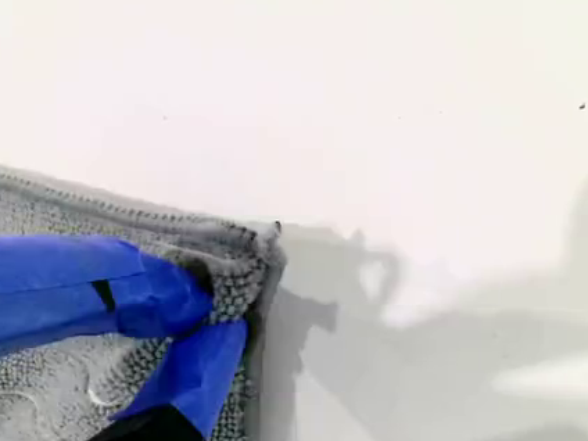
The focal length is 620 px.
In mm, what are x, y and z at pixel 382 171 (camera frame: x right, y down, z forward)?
(20, -11, 146)

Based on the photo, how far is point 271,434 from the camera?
0.514 ft

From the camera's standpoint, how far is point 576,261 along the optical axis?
0.441 ft

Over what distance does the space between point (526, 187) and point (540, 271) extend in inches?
0.72

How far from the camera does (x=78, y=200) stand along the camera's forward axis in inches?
6.39

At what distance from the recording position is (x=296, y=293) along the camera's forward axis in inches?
5.93

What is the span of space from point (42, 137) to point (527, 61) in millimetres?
120

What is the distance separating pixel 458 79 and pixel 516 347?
6.0 cm

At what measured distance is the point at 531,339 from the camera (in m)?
0.14

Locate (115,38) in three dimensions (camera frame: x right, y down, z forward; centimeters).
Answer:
(-4.4, -4.5, 15.7)

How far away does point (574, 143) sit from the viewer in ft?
0.44

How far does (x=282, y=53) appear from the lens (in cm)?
14.8

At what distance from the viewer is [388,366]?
14.7 cm

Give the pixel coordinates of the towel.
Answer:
(14,383)

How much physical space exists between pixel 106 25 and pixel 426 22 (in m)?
0.08
